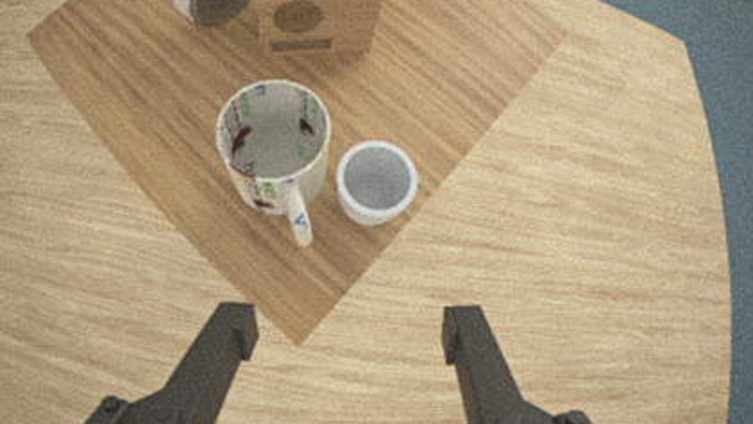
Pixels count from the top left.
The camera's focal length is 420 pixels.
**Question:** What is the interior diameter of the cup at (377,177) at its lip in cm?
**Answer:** 4.6 cm.

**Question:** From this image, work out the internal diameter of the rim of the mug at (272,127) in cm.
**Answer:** 6.8 cm.

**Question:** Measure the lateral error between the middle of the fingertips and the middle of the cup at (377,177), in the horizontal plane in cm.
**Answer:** 10.4 cm.

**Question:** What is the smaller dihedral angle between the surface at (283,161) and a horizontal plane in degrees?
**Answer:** 0 degrees.

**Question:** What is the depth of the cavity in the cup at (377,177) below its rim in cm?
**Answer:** 3.9 cm.

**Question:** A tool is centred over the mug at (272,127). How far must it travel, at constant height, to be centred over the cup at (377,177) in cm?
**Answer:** 7.3 cm.

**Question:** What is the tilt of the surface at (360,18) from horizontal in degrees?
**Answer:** 90 degrees.

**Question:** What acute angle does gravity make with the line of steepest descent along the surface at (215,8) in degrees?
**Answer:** 0 degrees.

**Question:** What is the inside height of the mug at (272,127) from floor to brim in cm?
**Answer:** 6.6 cm.

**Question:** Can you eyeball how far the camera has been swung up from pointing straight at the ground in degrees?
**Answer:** 19 degrees.

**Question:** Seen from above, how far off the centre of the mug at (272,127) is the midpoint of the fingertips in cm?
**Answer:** 12.6 cm.

